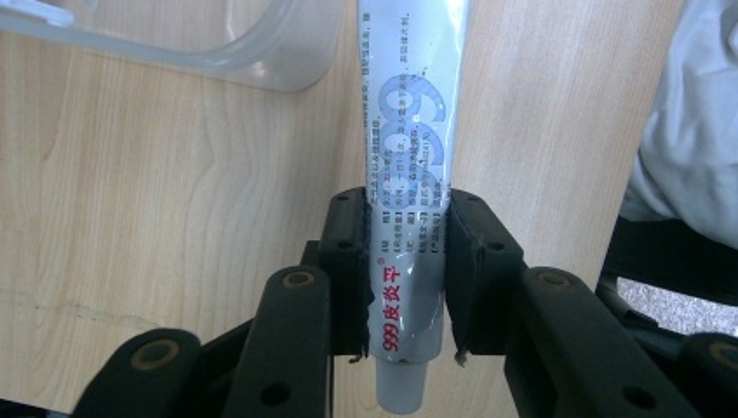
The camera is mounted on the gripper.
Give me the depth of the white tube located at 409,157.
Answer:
The white tube located at 409,157 sits about 3.4in away.
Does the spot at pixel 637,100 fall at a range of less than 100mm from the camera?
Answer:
No
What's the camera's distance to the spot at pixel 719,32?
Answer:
I'd say 8.7in.
